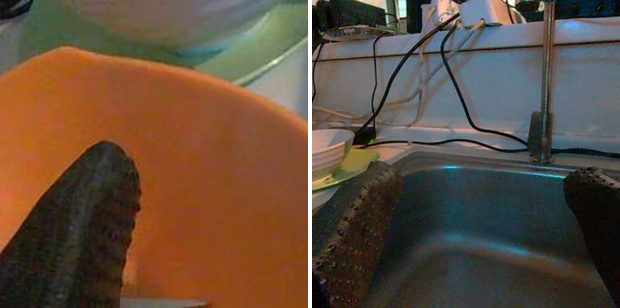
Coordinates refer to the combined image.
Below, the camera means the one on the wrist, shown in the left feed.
(1) Between pixel (166, 14) and pixel (249, 123), what's closest to the camera?
Solution: Pixel (249, 123).
(2) Which lies at a shorter distance from the camera: pixel (255, 60) or pixel (27, 260)?
Solution: Pixel (27, 260).
(3) Pixel (27, 260) from pixel (166, 14), distance? I need it in mm.
Solution: Approx. 162 millimetres.
(4) Tell me how far into the scene pixel (81, 277) sits, measured from the camera. I need it in mm.
Solution: Approx. 72 millimetres.
(5) In the actual world, pixel (255, 60) is how far from pixel (257, 128)? I need it in mm.
Solution: Approx. 124 millimetres.
(6) Which has the larger distance to the camera, pixel (257, 128) or pixel (137, 28)?
Solution: Pixel (137, 28).
